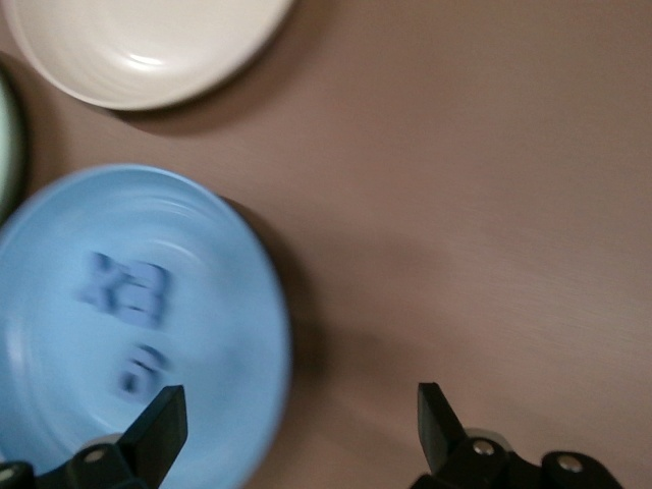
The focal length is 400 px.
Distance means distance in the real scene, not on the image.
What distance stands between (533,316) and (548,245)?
0.036m

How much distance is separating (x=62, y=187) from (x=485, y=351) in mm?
250

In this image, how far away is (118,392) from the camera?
9.34 inches

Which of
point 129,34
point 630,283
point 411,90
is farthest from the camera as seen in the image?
point 129,34

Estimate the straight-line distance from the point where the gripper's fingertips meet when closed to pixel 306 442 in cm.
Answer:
7.0

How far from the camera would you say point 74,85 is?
0.795ft

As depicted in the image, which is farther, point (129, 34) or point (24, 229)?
point (129, 34)

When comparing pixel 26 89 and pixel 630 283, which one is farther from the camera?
pixel 26 89

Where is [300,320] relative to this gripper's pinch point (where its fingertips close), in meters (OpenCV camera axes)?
(-0.005, -0.018, 0.058)

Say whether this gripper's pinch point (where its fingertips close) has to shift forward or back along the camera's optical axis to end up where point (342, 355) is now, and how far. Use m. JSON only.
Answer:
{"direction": "forward", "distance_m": 0.050}

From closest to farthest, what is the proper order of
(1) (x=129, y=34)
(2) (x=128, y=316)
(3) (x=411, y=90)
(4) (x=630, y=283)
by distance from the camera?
(4) (x=630, y=283), (3) (x=411, y=90), (2) (x=128, y=316), (1) (x=129, y=34)

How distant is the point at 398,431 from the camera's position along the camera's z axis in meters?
0.204

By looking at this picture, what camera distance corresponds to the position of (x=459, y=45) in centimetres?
21.3

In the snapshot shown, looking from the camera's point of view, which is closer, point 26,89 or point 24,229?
point 24,229

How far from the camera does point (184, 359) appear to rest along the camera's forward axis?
0.229 m

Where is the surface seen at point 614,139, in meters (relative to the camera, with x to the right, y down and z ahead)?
(0.141, -0.053, 0.192)

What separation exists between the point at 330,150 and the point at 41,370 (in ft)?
0.736

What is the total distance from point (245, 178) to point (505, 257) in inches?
5.97

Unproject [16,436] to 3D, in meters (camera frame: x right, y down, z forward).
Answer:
(-0.182, 0.112, 0.229)

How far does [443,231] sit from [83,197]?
206 millimetres

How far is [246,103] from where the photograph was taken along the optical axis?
0.239 metres

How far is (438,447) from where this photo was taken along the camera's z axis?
0.120 meters

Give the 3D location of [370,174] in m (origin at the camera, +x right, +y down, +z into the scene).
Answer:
(0.023, -0.040, 0.219)

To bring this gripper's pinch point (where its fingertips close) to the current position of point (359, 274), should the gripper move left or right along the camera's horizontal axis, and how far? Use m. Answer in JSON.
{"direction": "right", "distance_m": 0.028}

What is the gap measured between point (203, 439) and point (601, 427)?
20.5cm

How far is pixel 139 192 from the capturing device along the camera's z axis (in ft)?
0.753

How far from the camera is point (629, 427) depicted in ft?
0.596
